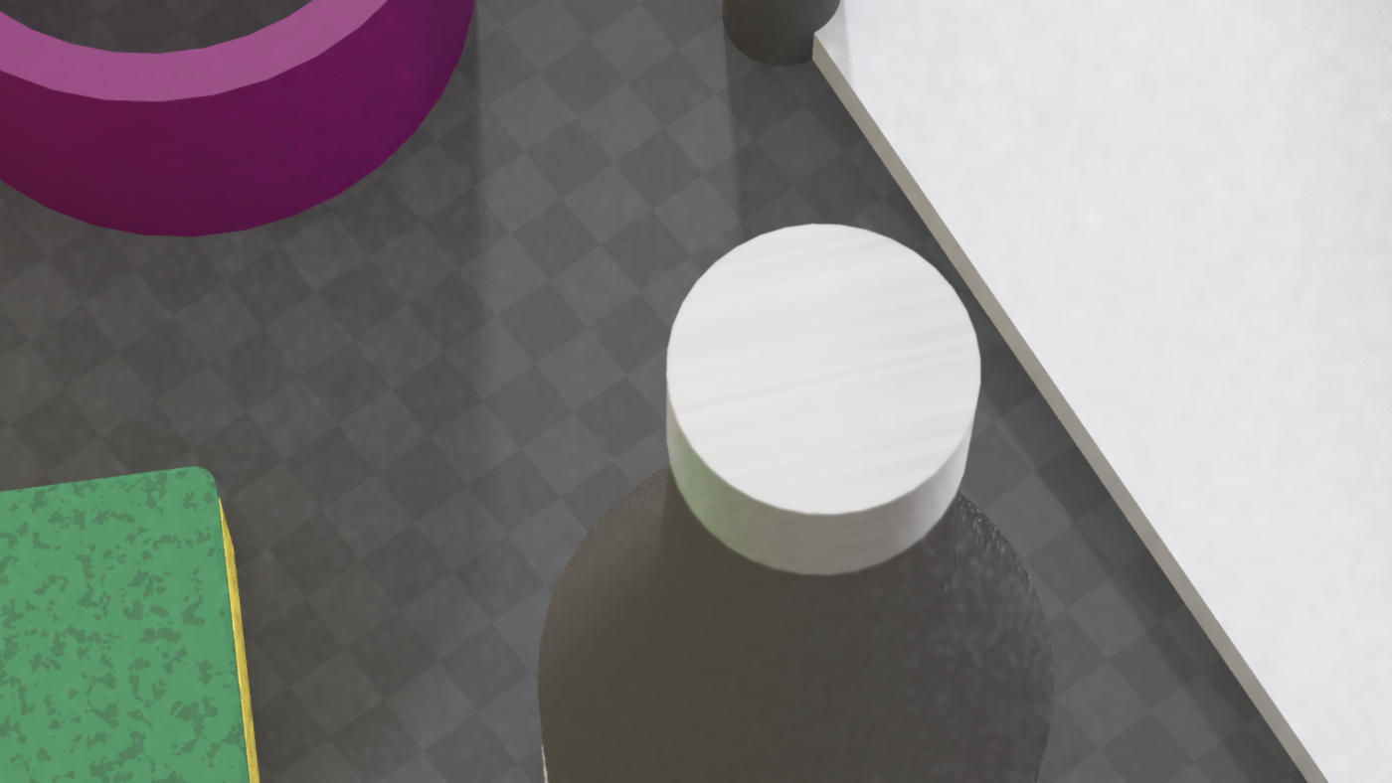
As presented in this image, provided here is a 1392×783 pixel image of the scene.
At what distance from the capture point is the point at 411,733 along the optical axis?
63.0 cm

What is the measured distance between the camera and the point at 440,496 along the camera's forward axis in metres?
0.644

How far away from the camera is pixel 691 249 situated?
2.166 feet

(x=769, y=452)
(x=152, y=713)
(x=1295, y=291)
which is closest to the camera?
(x=769, y=452)

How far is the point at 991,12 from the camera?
0.666 meters

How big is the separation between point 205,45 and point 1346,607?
0.659 feet

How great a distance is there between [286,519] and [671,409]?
9.77 inches

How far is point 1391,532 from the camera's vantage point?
0.633 metres

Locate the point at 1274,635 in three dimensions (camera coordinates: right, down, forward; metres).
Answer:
(0.086, 0.036, 0.627)

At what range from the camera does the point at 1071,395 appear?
0.641 meters

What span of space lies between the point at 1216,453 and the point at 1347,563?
26 millimetres

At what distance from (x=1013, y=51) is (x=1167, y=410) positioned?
2.55 inches

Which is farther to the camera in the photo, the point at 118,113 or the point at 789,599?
the point at 118,113

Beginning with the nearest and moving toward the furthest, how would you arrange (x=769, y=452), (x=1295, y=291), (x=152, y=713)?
(x=769, y=452)
(x=152, y=713)
(x=1295, y=291)

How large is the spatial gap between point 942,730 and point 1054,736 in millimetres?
173

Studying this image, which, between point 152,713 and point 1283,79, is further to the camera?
point 1283,79

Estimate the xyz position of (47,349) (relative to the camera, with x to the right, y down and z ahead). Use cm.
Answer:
(-10.0, -0.7, 65.3)

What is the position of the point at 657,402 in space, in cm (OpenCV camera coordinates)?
(-0.6, 0.2, 65.0)

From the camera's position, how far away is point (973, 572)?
0.459m

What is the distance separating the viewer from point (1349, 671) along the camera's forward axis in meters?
0.625

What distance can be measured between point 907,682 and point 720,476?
60 millimetres

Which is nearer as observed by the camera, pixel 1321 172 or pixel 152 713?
pixel 152 713

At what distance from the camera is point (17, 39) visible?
62.0cm
